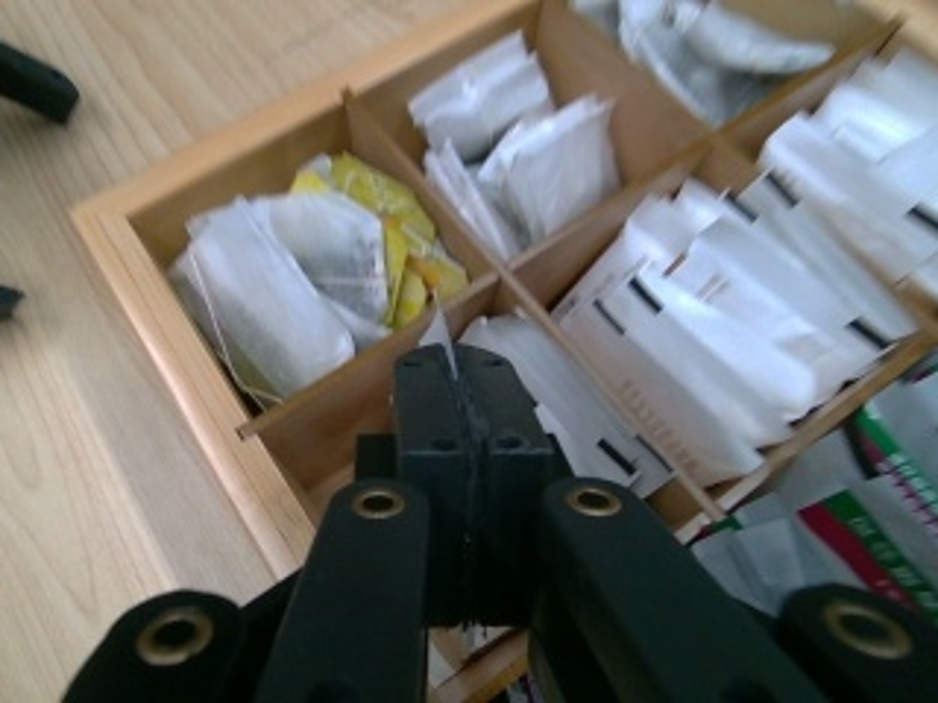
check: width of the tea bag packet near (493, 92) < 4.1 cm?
yes
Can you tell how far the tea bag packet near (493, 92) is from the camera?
19.0 cm
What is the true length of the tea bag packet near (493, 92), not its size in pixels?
3.9 cm
